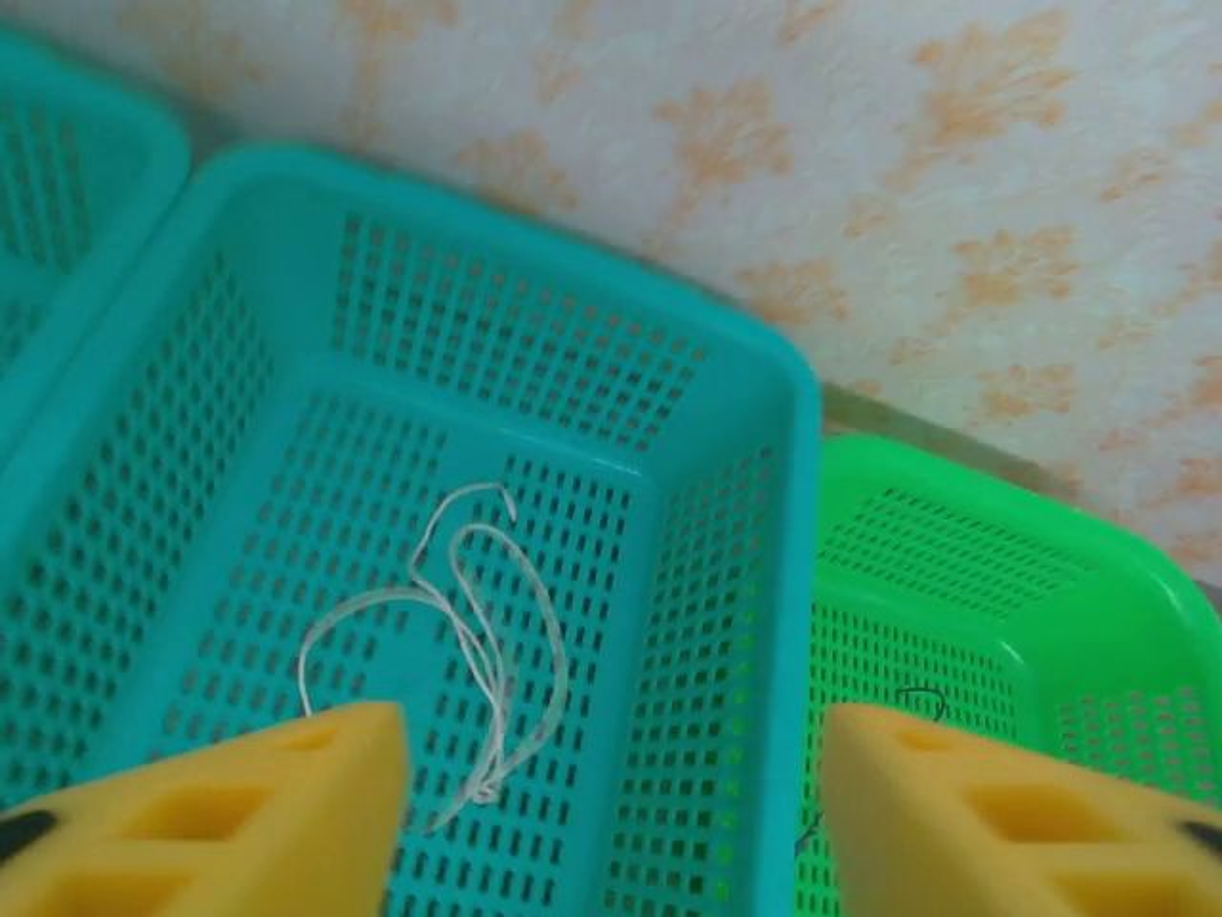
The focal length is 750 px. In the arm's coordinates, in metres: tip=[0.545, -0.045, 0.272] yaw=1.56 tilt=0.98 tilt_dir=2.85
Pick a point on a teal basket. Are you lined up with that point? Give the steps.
Teal basket: at (340, 342)
Where the gripper would land if lowered straight down: (380, 809)
Gap right in the image ≈ -0.047 m
Gap up in the image ≈ 0.203 m
Image right, in the arm's axes = (cos(yaw), sin(yaw)) = (cos(1.56), sin(1.56)) = (0.011, 1.000)
Image up, in the arm's axes = (-sin(yaw), cos(yaw)) = (-1.000, 0.011)
Move = gap right × image right + gap up × image up = -0.047 × (0.011, 1.000) + 0.203 × (-1.000, 0.011) = (-0.204, -0.045) m
Target = tip + move = (0.545, -0.045) + (-0.204, -0.045) = (0.341, -0.090) m
Distance to move = √((-0.204)² + (-0.045)²) = 0.209 m
Lined up (within 0.02 m)? 0.209 ≥ 0.02, so no
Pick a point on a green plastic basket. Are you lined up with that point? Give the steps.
Green plastic basket: at (969, 591)
Where the gripper would land if lowered straight down: (380, 809)
Gap right in the image ≈ 0.297 m
Gap up in the image ≈ 0.111 m
Image right, in the arm's axes = (cos(yaw), sin(yaw)) = (cos(1.56), sin(1.56)) = (0.011, 1.000)
Image up, in the arm's axes = (-sin(yaw), cos(yaw)) = (-1.000, 0.011)
Move = gap right × image right + gap up × image up = 0.297 × (0.011, 1.000) + 0.111 × (-1.000, 0.011) = (-0.108, 0.298) m
Target = tip + move = (0.545, -0.045) + (-0.108, 0.298) = (0.437, 0.253) m
Distance to move = √((-0.108)² + 0.298²) = 0.317 m
Lined up (within 0.02 m)? 0.317 ≥ 0.02, so no
